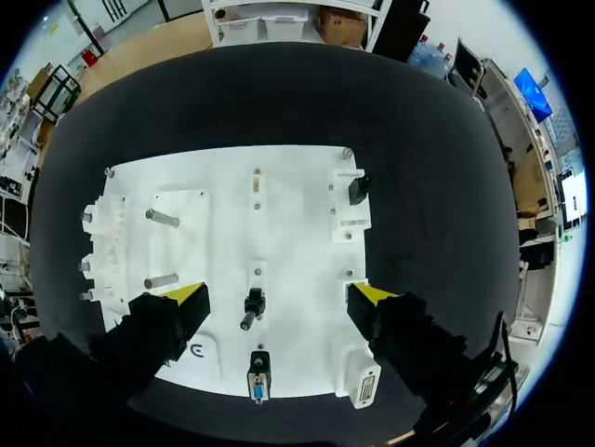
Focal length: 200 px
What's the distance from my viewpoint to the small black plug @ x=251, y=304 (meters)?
Looks like 0.120 m.
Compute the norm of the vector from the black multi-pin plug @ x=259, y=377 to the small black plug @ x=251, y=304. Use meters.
I'd say 0.059 m.
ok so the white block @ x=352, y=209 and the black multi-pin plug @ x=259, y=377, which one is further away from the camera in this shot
The white block is more distant.
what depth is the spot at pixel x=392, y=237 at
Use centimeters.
Somewhere near 17.6 cm.
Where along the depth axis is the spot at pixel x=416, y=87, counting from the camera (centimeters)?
The spot at pixel x=416, y=87 sits about 22.4 cm away.
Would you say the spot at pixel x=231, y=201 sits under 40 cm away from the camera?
yes
